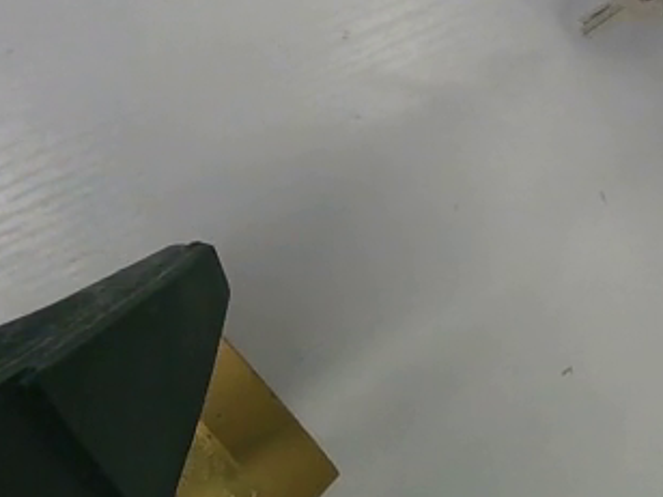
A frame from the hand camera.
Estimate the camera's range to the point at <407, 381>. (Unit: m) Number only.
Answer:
0.256
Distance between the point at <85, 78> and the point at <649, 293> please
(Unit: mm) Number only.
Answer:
198
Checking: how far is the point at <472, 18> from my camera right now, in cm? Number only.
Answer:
27.6
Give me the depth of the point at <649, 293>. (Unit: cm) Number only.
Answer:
29.2
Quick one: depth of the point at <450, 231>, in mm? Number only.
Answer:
266
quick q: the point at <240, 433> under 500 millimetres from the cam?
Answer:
Yep.
